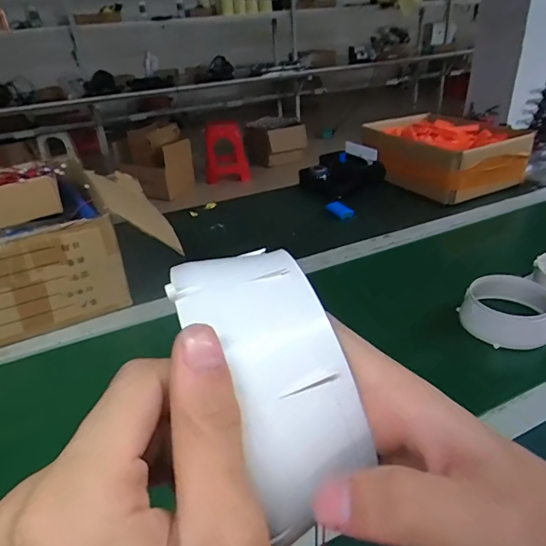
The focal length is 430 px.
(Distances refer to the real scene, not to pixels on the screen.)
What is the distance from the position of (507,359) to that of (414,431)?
552mm

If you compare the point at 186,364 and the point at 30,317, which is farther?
the point at 30,317

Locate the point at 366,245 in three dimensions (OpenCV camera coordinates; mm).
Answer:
(189, -55, 875)

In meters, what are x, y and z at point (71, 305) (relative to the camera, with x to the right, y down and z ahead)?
(-0.332, 0.054, 0.710)

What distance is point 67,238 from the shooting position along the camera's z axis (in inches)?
25.02

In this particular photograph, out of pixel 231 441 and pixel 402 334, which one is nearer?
pixel 231 441

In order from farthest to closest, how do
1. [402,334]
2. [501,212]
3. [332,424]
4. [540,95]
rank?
[540,95], [501,212], [402,334], [332,424]

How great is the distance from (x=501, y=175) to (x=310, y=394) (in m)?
1.069

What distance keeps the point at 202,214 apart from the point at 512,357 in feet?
2.404

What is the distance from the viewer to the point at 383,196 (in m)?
1.139

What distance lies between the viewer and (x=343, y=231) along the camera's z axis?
94.8 cm

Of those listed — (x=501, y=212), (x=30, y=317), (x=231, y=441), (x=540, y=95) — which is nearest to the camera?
(x=231, y=441)

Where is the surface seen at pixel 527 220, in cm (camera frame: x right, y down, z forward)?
(67.8, -14.0, 114.9)

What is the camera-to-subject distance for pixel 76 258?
2.150 feet

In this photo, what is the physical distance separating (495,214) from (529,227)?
0.131 m

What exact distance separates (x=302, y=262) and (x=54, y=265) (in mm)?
405

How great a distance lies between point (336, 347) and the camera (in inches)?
6.03

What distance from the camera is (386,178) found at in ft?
3.773

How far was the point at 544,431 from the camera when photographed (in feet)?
1.566

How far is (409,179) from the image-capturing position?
3.544ft

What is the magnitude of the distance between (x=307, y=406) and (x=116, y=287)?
2.099ft

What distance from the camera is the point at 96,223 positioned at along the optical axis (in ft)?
2.158
